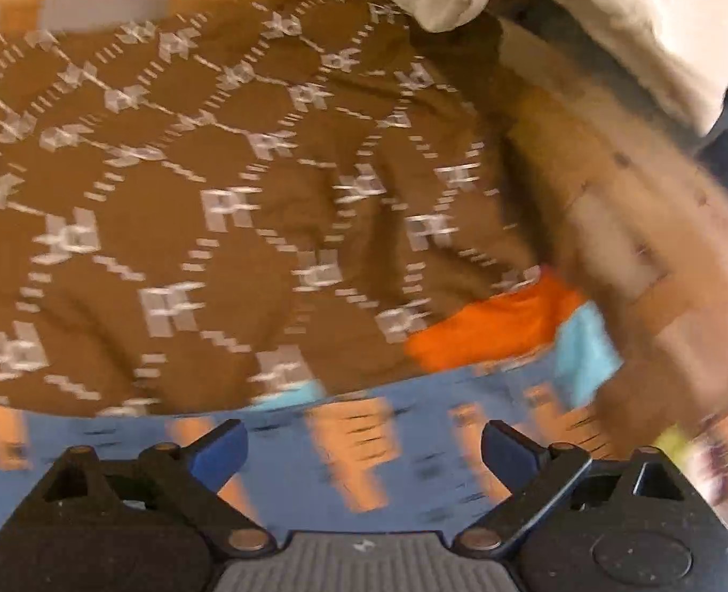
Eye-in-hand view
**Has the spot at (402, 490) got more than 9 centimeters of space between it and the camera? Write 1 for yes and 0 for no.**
1

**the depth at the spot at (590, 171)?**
40.9 centimeters

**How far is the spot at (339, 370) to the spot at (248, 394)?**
5.9 centimeters

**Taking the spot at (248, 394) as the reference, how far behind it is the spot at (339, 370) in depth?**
3.4 centimeters

